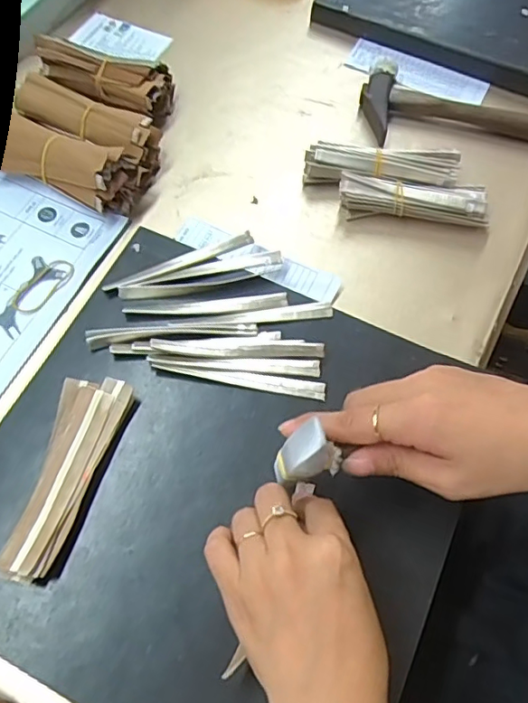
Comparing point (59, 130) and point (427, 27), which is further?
point (427, 27)

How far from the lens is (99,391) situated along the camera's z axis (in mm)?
380

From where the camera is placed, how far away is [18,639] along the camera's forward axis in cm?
32.6

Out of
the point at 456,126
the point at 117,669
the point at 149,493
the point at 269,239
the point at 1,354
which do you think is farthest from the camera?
the point at 456,126

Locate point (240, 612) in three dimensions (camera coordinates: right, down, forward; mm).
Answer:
(-12, 133, 284)

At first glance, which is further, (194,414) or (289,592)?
(194,414)

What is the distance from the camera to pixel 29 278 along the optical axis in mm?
455

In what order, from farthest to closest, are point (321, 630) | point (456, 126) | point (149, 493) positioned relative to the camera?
point (456, 126), point (149, 493), point (321, 630)

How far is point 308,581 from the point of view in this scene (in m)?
0.27

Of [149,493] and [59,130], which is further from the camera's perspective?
[59,130]

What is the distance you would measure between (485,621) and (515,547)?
0.248 feet

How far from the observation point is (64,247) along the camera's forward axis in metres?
0.47

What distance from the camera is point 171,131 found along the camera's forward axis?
527mm

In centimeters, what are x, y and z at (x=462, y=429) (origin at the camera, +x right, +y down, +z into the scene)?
(9.8, 3.9, 27.7)

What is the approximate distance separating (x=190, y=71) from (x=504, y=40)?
1.031 feet

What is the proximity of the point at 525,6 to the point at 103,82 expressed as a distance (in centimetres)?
43.9

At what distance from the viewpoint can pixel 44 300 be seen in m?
0.45

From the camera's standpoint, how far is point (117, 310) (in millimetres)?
414

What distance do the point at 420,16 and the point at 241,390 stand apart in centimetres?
44.7

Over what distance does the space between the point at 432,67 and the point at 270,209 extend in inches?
9.73

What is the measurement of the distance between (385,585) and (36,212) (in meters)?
0.40

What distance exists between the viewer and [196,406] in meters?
0.39

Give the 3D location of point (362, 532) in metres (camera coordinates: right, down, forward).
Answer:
(0.063, 0.116, 0.357)
